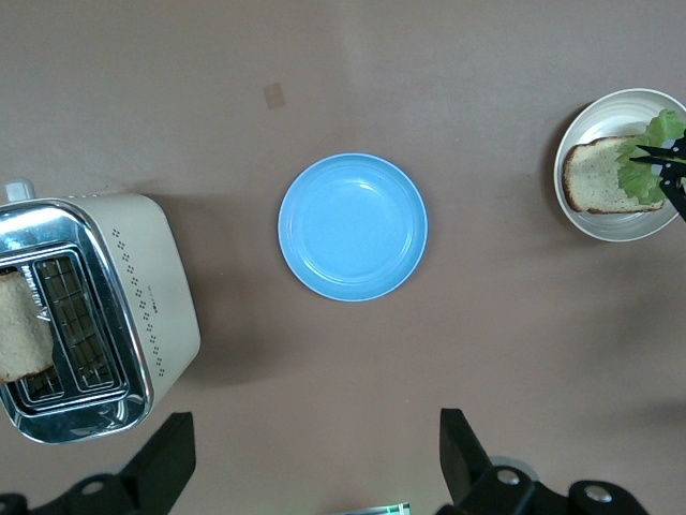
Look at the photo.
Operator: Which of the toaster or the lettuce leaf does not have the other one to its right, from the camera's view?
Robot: The lettuce leaf.
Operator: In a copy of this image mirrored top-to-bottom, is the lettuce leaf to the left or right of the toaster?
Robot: Right.
